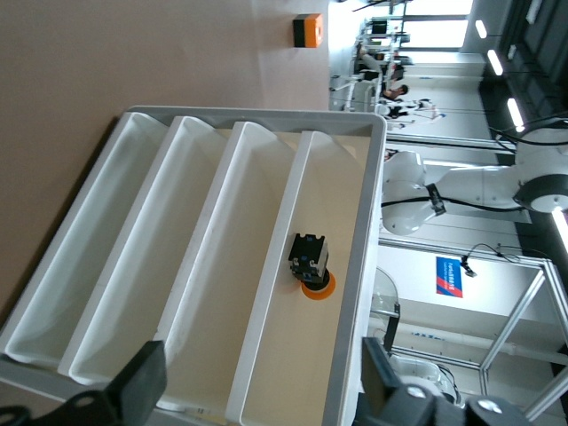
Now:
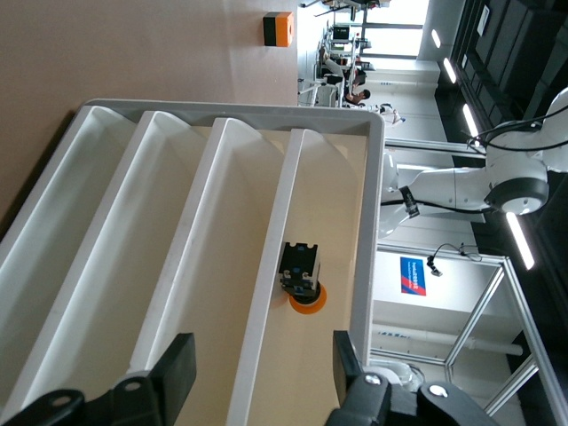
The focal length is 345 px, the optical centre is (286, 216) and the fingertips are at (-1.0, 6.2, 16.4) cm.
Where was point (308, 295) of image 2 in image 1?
[316, 281]
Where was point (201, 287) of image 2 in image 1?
[220, 270]
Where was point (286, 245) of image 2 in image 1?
[296, 236]
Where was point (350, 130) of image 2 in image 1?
[355, 132]
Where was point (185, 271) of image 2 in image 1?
[206, 254]
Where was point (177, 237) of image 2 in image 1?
[198, 226]
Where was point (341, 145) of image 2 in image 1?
[349, 145]
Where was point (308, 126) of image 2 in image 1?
[317, 128]
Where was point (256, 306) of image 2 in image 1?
[260, 293]
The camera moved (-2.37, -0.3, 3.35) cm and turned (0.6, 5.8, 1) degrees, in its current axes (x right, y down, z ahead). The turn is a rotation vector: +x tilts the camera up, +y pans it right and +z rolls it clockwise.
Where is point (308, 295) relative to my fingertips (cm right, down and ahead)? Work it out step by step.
Same point in image 1: (316, 281)
Lens distortion: small
With the camera's turn undone = (316, 281) rotated by (-0.6, -5.8, -1) degrees = (282, 284)
Disparity in x = 282 - 308 = -26 px
Pixels from centre = 282 - 286 = -4 px
Depth = (focal length * move right - pixels from centre * move ahead) / disparity = (345 * (-2.37) - (-4) * 3.35) / (-26) = (-817.65 - (-13.4)) / (-26) = -804.25 / (-26) = 30.9 cm
Right of the camera = (x - centre x) * depth / focal length = (308 - 286) * 30.9 / 345 = 2.0 cm
Down from the camera = (y - centre y) * depth / focal length = (295 - 216) * 30.9 / 345 = 7.1 cm
From the fingertips = (right, down, depth) - fingertips = (2.0, 7.1, 30.9) - (-1.0, 6.2, 16.4) = (3.0, 0.9, 14.5) cm
Would closing now pinch that exact spot? no
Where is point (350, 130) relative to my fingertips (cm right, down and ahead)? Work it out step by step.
Same point in image 1: (355, 132)
Lens distortion: small
With the camera's turn undone = (355, 132) rotated by (-0.6, -5.8, -1) degrees = (318, 136)
Disparity in x = 318 - 350 = -32 px
Pixels from centre = 318 - 286 = 32 px
Depth = (focal length * move right - pixels from centre * move ahead) / disparity = (345 * (-2.37) - 32 * 3.35) / (-32) = (-817.65 - 107.2) / (-32) = -924.85 / (-32) = 28.9 cm
Right of the camera = (x - centre x) * depth / focal length = (350 - 286) * 28.9 / 345 = 5.4 cm
Down from the camera = (y - centre y) * depth / focal length = (130 - 216) * 28.9 / 345 = -7.2 cm
From the fingertips = (right, down, depth) - fingertips = (5.4, -7.2, 28.9) - (-1.0, 6.2, 16.4) = (6.4, -13.4, 12.5) cm
Would closing now pinch that exact spot? no
